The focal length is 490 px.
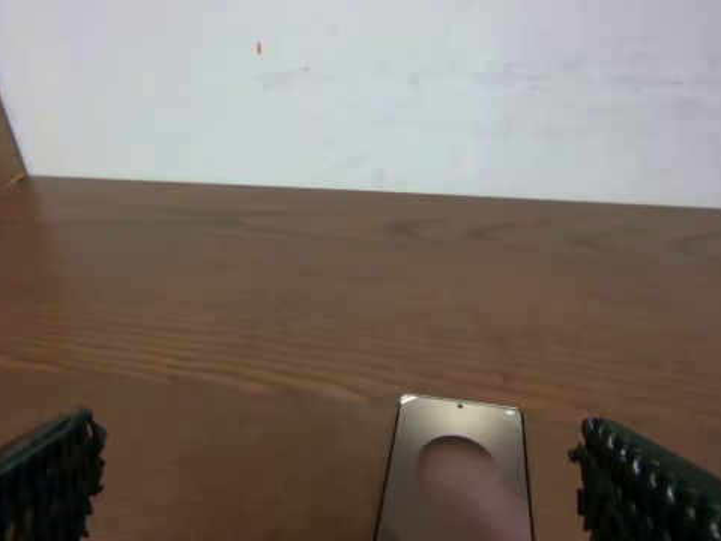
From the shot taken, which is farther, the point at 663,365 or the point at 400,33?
the point at 400,33

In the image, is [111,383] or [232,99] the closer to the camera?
[111,383]

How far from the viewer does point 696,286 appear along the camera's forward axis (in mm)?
443

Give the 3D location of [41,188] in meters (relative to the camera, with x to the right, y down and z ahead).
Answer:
(-0.420, -0.108, 0.629)

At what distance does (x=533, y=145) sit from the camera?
0.572m

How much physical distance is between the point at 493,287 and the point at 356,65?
0.295m

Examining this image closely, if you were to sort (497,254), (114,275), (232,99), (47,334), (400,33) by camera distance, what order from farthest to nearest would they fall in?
(232,99)
(400,33)
(497,254)
(114,275)
(47,334)

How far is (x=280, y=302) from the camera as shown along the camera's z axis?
1.368 feet

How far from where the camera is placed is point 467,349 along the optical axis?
1.206ft

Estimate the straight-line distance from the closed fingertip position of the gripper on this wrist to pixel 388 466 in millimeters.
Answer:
201

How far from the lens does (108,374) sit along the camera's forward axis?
0.340 meters

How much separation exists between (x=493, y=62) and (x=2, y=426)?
0.542m

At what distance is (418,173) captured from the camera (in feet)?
1.986

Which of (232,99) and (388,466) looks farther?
(232,99)

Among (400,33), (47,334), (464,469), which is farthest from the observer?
(400,33)

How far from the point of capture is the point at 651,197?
23.27 inches

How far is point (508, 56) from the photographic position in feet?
1.721

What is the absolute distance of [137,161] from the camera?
0.641 metres

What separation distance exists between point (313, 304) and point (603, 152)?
1.287 ft

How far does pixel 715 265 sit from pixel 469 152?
0.906 feet

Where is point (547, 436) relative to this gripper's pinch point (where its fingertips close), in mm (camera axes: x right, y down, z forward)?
(117, 67, 204)

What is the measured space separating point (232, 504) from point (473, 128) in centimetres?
46.9

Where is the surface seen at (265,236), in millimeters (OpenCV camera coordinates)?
(-101, -36, 517)

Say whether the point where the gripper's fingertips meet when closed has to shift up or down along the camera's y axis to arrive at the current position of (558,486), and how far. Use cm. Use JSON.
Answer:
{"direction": "down", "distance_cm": 8.5}

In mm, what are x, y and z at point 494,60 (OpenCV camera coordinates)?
(145, -226, 529)

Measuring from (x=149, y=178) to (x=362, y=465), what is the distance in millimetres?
527

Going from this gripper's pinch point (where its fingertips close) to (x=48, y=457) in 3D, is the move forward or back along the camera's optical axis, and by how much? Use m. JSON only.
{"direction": "back", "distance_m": 0.017}
